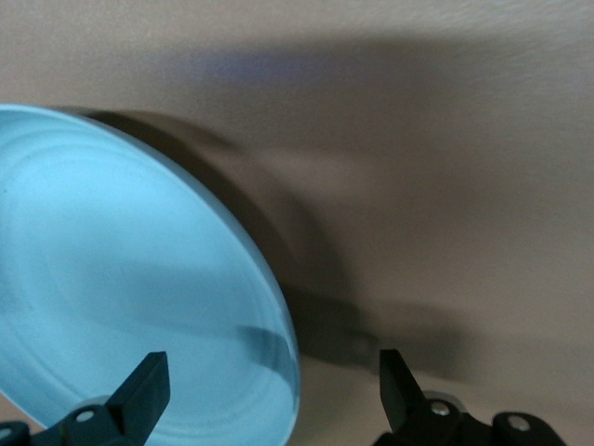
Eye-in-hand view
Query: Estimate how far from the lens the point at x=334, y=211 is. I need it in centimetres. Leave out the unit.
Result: 13.4
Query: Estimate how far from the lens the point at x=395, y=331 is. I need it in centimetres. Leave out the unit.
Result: 14.8
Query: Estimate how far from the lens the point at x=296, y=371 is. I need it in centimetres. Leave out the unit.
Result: 15.0
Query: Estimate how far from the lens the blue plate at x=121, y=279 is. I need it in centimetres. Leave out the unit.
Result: 17.7
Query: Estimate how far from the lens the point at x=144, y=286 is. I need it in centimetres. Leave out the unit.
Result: 17.4
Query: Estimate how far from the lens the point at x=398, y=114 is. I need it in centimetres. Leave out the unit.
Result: 11.5
